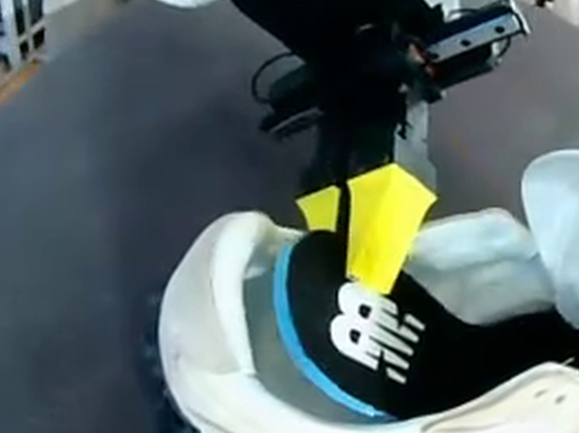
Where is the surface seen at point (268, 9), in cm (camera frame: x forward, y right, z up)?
(18.7, -1.3, 8.9)

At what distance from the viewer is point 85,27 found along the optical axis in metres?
0.855

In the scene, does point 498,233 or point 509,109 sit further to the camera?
point 509,109

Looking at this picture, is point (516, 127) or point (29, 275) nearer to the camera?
point (29, 275)

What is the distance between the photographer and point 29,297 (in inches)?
9.52

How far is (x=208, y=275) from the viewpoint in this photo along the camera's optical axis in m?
0.134

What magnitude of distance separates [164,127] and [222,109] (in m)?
0.048

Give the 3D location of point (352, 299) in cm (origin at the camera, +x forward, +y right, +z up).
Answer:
(14.4, 2.0, -2.6)

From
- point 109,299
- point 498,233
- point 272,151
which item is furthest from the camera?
point 272,151

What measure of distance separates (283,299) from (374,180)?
0.051 metres

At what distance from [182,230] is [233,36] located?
0.813 feet

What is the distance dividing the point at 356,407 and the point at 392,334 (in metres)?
0.029

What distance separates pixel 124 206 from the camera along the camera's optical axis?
0.951 ft

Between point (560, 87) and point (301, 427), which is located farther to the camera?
point (560, 87)

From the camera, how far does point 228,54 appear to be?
0.419 metres

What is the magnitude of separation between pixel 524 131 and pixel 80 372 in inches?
16.32

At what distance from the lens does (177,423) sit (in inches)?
8.09

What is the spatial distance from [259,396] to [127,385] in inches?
4.58

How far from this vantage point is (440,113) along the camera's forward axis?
396mm

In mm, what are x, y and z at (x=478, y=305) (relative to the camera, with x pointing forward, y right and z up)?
(180, 78, -37)

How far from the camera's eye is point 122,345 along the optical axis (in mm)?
229

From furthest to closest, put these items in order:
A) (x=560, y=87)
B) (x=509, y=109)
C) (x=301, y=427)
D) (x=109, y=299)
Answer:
(x=560, y=87)
(x=509, y=109)
(x=109, y=299)
(x=301, y=427)

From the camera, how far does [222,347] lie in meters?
0.129
